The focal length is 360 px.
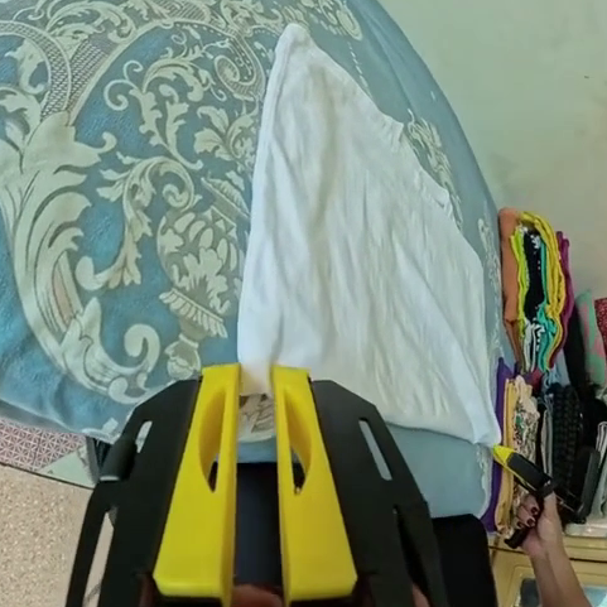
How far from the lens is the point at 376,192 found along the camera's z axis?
1.527 ft

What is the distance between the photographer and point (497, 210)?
4.541 feet

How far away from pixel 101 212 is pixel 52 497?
756 mm

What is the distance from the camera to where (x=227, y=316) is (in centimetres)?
24.4

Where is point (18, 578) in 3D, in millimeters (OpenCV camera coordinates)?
(-630, 581, 451)

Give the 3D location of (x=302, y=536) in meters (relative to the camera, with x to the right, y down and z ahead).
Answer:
(0.001, 0.047, 0.062)

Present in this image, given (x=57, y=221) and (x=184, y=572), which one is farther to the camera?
(x=57, y=221)

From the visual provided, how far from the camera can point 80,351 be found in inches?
6.47

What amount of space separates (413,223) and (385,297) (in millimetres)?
190

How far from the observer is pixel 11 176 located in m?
0.152

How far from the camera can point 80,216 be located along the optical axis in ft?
0.587

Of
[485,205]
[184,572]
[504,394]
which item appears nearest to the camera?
[184,572]

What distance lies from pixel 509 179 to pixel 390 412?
1315 mm

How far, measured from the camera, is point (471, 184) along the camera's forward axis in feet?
3.463

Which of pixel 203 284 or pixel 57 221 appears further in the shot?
pixel 203 284

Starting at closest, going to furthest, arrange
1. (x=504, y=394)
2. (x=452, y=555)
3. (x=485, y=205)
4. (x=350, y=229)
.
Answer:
(x=350, y=229), (x=452, y=555), (x=504, y=394), (x=485, y=205)

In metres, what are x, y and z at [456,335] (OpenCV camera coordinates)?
(0.274, 0.047, 0.612)

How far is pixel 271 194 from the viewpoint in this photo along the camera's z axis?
0.295m

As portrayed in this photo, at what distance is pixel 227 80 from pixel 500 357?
970 mm

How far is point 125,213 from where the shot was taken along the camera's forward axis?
20.2cm

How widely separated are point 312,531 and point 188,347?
6.61 inches

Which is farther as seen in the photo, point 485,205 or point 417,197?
point 485,205

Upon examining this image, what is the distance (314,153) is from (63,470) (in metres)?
0.798
